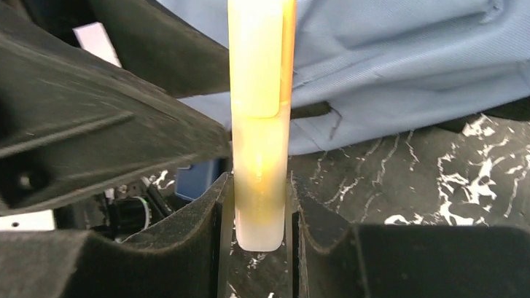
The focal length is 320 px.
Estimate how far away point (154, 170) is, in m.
0.118
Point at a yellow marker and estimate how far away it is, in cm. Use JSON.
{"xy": [262, 3], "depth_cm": 10.3}
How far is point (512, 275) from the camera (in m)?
0.030
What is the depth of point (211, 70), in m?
0.181
